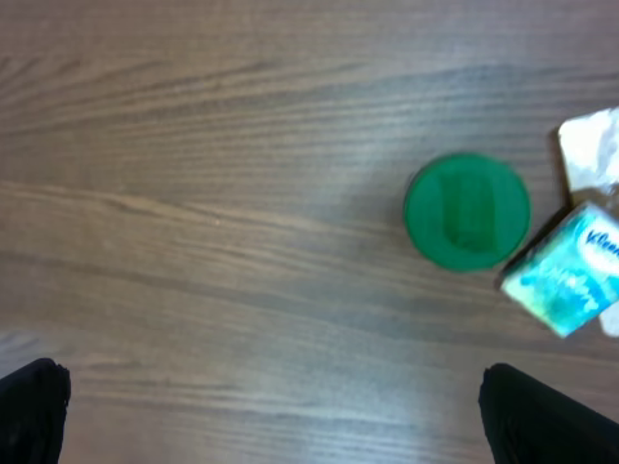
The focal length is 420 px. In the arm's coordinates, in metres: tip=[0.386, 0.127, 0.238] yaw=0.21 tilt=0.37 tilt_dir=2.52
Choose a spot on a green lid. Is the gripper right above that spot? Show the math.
Green lid: pixel (468, 200)
Where the gripper would land: (364, 228)
Gap right in the image ~ 0.061 m
Gap up in the image ~ 0.031 m
Image right, in the arm's axes = (cos(yaw), sin(yaw)) = (cos(0.21), sin(0.21)) = (0.978, 0.208)
Image up, in the arm's axes = (-sin(yaw), cos(yaw)) = (-0.208, 0.978)
Move = gap right * image right + gap up * image up = 0.061 * (0.978, 0.208) + 0.031 * (-0.208, 0.978) = (0.053, 0.043) m
Target = tip + move = (0.386, 0.127) + (0.053, 0.043) = (0.439, 0.170) m
Distance to move = sqrt(0.053**2 + 0.043**2) = 0.068 m
Lined up (within 0.02 m)? 0.068 >= 0.02, so no
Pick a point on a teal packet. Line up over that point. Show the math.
Teal packet: pixel (586, 268)
Where the gripper would land: (364, 228)
Gap right in the image ~ 0.139 m
Gap up in the image ~ -0.012 m
Image right, in the arm's axes = (cos(yaw), sin(yaw)) = (cos(0.21), sin(0.21)) = (0.978, 0.208)
Image up, in the arm's axes = (-sin(yaw), cos(yaw)) = (-0.208, 0.978)
Move = gap right * image right + gap up * image up = 0.139 * (0.978, 0.208) + (-0.012) * (-0.208, 0.978) = (0.138, 0.017) m
Target = tip + move = (0.386, 0.127) + (0.138, 0.017) = (0.524, 0.144) m
Distance to move = sqrt(0.138**2 + 0.017**2) = 0.139 m
Lined up before the move (within 0.02 m)? 0.139 >= 0.02, so no
